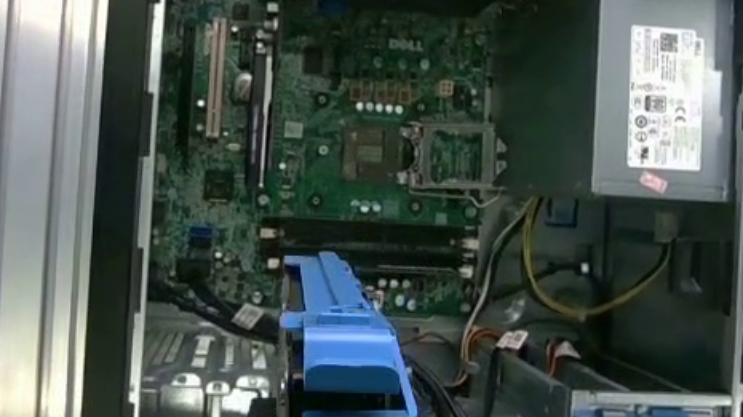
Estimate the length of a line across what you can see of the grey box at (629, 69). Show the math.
True span ≈ 16.0 cm
Endpoints: (494, 65), (732, 73)
Apparent span = √((732 - 494)² + (73 - 65)²) = 238 px
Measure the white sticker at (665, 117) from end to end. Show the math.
True span ≈ 7.7 cm
Endpoints: (664, 168), (667, 29)
Apparent span = √((667 - 664)² + (168 - 29)²) = 139 px
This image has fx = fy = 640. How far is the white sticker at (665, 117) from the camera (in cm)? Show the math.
Distance = focal length · true span / apparent span = 640 · 7.7 / 139 = 35.5 cm
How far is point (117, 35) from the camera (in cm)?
30.4
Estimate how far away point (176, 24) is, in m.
0.463
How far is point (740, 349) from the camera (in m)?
0.335
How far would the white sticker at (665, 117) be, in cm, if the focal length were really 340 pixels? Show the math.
Distance = focal length · true span / apparent span = 340 · 7.7 / 139 = 18.8 cm
